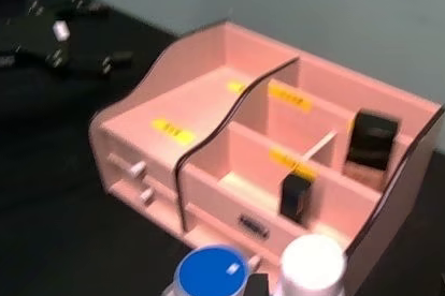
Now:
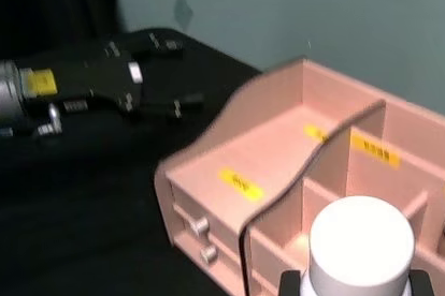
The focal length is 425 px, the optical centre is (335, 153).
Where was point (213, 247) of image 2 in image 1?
[149, 187]
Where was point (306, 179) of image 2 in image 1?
[232, 123]
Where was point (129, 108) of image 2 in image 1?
[58, 64]
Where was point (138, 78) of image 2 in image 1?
[64, 36]
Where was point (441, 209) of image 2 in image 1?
[344, 140]
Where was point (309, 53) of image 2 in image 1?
[231, 16]
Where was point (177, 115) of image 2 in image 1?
[107, 71]
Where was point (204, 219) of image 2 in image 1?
[141, 161]
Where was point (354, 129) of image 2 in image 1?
[272, 80]
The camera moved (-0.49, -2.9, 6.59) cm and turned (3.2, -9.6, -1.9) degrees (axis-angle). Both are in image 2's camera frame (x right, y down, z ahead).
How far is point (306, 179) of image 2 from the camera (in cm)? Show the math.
Match in image 1: (232, 123)
Lens distortion: small
Without the rotation = (232, 123) rotated by (-3.2, 9.6, 1.9) degrees = (306, 145)
Disparity in y = 145 - 179 = -34 px
Pixels from centre = 145 - 153 = -8 px
Depth = (focal length * move down - pixels from centre * move ahead) / disparity = (425 * (-2.9) - (-8) * 6.59) / (-34) = (-1232.5 - (-52.72)) / (-34) = -1179.78 / (-34) = 34.7 cm
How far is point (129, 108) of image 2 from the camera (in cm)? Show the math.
Match in image 1: (58, 64)
Lens distortion: small
Without the rotation = (58, 64) rotated by (-3.2, 9.6, 1.9) degrees = (155, 88)
Disparity in x = 155 - 129 = 26 px
Pixels from centre = 155 - 335 = -180 px
Depth = (focal length * move right - pixels from centre * move ahead) / disparity = (425 * (-0.49) - (-180) * 6.59) / 26 = (-208.25 - (-1186.2)) / 26 = 977.95 / 26 = 37.6 cm
